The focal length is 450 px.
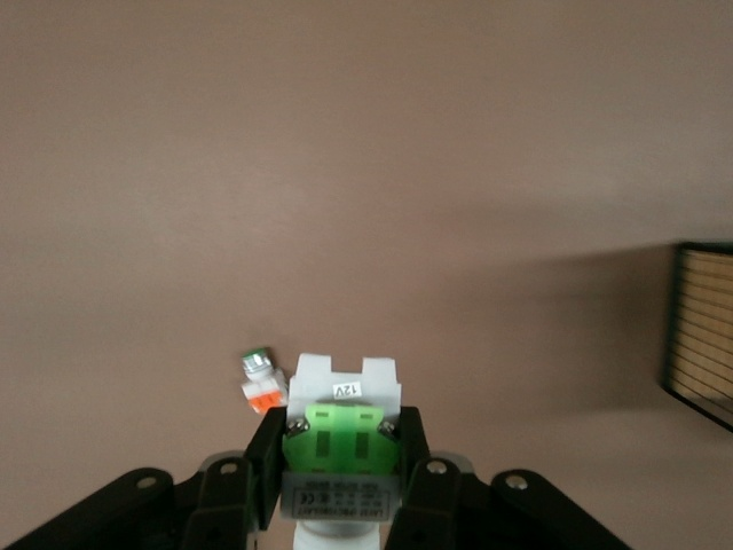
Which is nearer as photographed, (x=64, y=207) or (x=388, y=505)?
(x=388, y=505)

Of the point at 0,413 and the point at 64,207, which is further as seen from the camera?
the point at 0,413

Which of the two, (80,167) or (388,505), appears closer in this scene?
(388,505)

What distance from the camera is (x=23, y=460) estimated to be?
20.02 inches

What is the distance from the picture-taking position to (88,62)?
1.433ft

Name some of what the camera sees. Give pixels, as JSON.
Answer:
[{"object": "red button", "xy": [266, 401]}]

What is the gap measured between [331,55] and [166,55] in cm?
16.3

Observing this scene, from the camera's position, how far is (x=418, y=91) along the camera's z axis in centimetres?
43.2

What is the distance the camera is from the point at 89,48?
435 millimetres

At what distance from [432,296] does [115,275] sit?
1.107 ft

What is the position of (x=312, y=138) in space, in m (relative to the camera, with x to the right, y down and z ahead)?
(-0.058, -0.141, 0.442)

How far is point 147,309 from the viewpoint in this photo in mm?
475

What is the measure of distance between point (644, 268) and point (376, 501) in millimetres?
427

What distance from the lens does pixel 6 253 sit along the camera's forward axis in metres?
0.470

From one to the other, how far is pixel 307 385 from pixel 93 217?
42.1cm

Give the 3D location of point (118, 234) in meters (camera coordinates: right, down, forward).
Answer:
(-0.264, -0.048, 0.463)

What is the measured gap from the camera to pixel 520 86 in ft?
1.405

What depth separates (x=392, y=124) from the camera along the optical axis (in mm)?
437
